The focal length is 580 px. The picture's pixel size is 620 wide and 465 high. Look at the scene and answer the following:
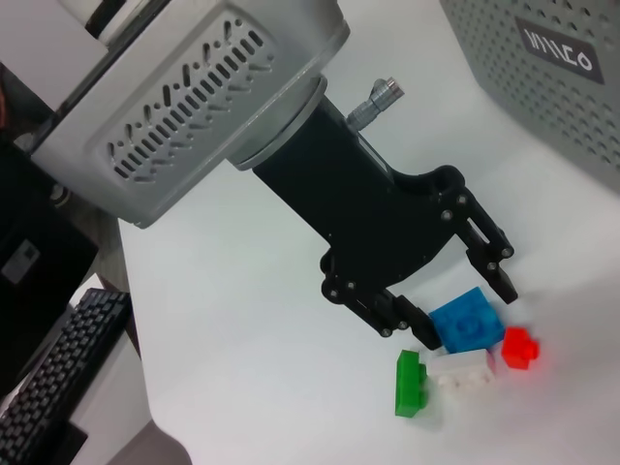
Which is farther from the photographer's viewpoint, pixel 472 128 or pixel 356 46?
pixel 356 46

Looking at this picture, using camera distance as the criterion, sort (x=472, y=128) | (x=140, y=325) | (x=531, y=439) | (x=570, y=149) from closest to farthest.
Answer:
(x=531, y=439), (x=570, y=149), (x=472, y=128), (x=140, y=325)

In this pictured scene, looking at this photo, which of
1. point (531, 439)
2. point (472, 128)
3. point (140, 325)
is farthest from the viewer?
point (140, 325)

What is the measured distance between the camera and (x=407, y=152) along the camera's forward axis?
1.424 feet

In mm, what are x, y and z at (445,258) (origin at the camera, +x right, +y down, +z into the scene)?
(79, 14, 359)

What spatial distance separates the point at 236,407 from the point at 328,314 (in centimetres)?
8.3

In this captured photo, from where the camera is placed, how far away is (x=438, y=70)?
0.473 metres

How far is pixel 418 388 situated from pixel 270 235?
19.6 cm

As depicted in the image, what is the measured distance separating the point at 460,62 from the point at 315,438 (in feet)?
0.997

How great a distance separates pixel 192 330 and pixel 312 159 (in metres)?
0.264

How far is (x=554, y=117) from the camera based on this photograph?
318 millimetres

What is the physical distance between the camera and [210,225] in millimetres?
515

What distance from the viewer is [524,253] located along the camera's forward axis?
332 mm

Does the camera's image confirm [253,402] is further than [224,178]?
No

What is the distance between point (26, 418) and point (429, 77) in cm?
68.4

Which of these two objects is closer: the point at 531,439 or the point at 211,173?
the point at 531,439

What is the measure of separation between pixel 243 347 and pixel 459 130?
21.6 centimetres

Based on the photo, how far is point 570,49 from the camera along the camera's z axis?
10.06 inches

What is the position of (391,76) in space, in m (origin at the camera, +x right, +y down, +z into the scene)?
(0.065, -0.136, 0.502)

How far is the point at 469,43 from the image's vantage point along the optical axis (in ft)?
1.216

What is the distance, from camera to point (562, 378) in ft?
0.925

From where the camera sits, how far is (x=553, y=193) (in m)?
0.345

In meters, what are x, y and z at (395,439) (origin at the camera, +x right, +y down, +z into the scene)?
(0.042, 0.106, 0.309)
